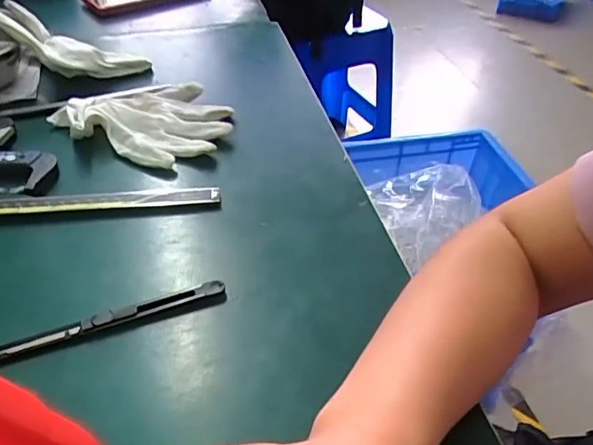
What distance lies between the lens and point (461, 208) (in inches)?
31.39

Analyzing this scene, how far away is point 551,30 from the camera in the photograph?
7.069ft

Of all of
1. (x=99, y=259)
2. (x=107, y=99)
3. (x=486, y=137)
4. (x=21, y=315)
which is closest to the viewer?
(x=21, y=315)

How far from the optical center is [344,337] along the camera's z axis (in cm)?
31.3

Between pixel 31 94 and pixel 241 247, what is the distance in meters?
0.279

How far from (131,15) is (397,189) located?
0.444m

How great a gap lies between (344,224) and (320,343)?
0.105m

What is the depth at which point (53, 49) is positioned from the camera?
479 mm

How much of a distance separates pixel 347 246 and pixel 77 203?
0.199m

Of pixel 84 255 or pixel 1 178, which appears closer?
pixel 84 255

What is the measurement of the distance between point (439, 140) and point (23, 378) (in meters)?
0.725

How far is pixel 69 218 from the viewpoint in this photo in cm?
37.5

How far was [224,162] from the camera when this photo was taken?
43.9cm

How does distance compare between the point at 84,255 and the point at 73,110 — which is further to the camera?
the point at 73,110

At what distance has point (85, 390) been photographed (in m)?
0.280

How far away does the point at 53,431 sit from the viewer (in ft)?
0.719

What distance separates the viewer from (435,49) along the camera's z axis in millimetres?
1974

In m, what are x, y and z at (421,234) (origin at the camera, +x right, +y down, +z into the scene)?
(0.185, 0.017, 0.768)

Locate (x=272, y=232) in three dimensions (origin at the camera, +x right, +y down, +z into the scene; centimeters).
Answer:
(-1.7, 0.7, 37.9)

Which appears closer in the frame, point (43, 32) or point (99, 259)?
point (99, 259)

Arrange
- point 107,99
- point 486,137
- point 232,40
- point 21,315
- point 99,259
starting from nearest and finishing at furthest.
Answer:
point 21,315 → point 99,259 → point 107,99 → point 232,40 → point 486,137

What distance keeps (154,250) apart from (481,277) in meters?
0.218

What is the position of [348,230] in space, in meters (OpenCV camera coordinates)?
(0.038, 0.005, 0.380)
